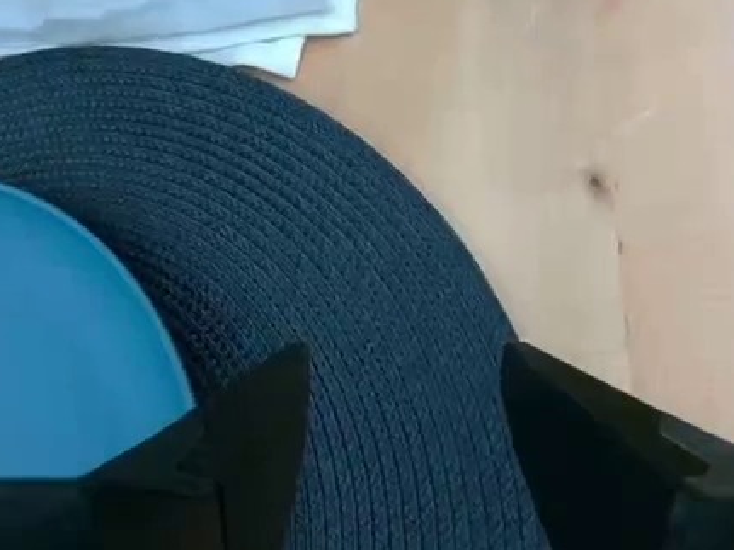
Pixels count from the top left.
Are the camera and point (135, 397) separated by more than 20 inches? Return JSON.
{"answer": false}

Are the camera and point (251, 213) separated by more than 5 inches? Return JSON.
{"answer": true}

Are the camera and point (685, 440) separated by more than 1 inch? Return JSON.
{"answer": true}

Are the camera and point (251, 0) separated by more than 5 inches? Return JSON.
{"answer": true}

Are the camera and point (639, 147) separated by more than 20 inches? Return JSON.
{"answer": false}

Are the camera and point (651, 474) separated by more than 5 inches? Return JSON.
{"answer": false}

